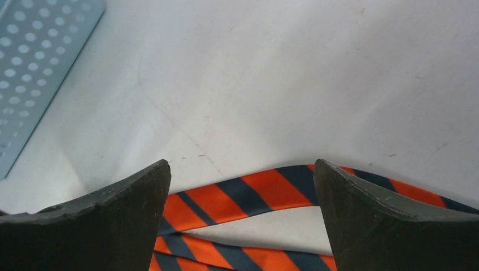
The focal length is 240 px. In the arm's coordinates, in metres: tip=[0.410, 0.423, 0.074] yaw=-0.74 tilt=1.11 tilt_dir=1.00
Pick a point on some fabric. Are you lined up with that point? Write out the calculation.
Fabric: at (277, 189)
Spot straight below the gripper: (264, 170)
Gap right in the image ≈ 0.011 m
Gap up in the image ≈ -0.016 m
Image right, in the arm's axes = (cos(yaw), sin(yaw)) = (cos(-0.74), sin(-0.74)) = (0.738, -0.674)
Image up, in the arm's axes = (-sin(yaw), cos(yaw)) = (0.674, 0.738)
Move = gap right × image right + gap up × image up = 0.011 × (0.738, -0.674) + (-0.016) × (0.674, 0.738) = (-0.003, -0.019) m
New position = tip + move = (0.410, 0.423) + (-0.003, -0.019) = (0.407, 0.404) m
Distance to move = √((-0.003)² + (-0.019)²) = 0.019 m
Lined up (within 0.02 m)? 0.019 < 0.02, so yes
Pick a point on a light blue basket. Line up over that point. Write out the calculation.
Light blue basket: at (47, 26)
Spot straight below the gripper: (264, 170)
Gap right in the image ≈ -0.224 m
Gap up in the image ≈ 0.158 m
Image right, in the arm's axes = (cos(yaw), sin(yaw)) = (cos(-0.74), sin(-0.74)) = (0.738, -0.674)
Image up, in the arm's axes = (-sin(yaw), cos(yaw)) = (0.674, 0.738)
Move = gap right × image right + gap up × image up = -0.224 × (0.738, -0.674) + 0.158 × (0.674, 0.738) = (-0.059, 0.268) m
New position = tip + move = (0.410, 0.423) + (-0.059, 0.268) = (0.351, 0.691) m
Distance to move = √((-0.059)² + 0.268²) = 0.274 m
Lined up to begin with (within 0.02 m)? 0.274 ≥ 0.02, so no
